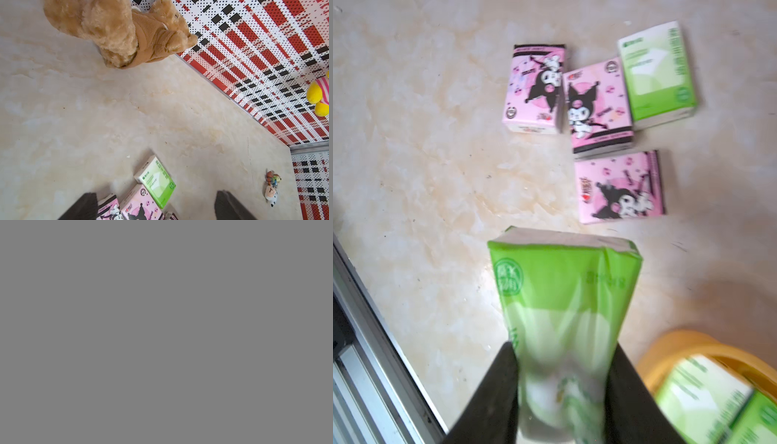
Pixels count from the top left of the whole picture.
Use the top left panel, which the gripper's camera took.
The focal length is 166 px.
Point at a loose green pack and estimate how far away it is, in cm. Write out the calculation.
Position in the image: (156, 182)
Edge pixels: (144, 165), (170, 196)
Size in the image = √((170 − 144)² + (196 − 165)²) = 40 px
True size ≈ 7.8 cm
Depth = focal length × true size ÷ size in the image = 166 × 7.8 ÷ 40 = 32.4 cm
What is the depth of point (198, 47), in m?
0.532
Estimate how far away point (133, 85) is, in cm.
38.6
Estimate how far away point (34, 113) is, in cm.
25.9
